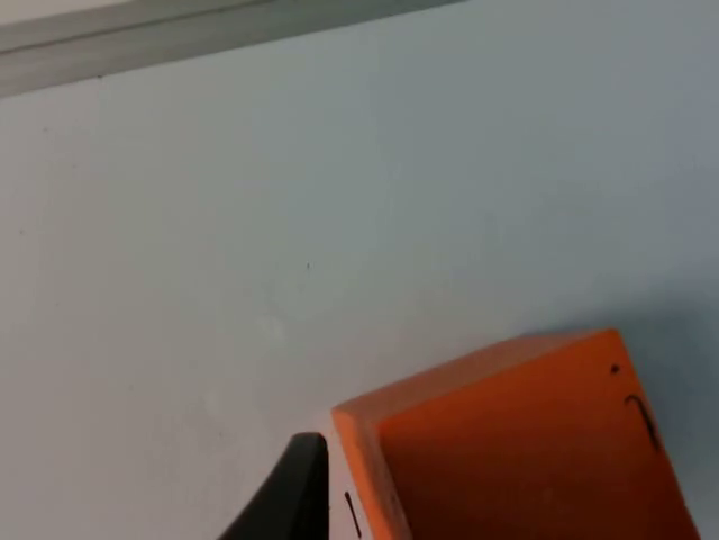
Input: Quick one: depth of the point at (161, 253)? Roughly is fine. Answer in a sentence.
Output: From where the picture was taken, the point at (161, 253) is about 18 cm away.
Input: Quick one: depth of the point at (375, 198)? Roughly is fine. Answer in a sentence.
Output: From where the picture was taken, the point at (375, 198) is about 19 cm away.
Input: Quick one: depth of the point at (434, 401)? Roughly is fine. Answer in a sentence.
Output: From where the picture was taken, the point at (434, 401) is about 13 cm away.
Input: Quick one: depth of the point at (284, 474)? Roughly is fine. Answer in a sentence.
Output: From where the picture was taken, the point at (284, 474) is about 10 cm away.
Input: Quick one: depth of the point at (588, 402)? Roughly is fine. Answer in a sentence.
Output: From where the picture was taken, the point at (588, 402) is about 13 cm away.
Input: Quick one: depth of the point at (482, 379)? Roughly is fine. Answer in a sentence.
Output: From where the picture was taken, the point at (482, 379) is about 13 cm away.
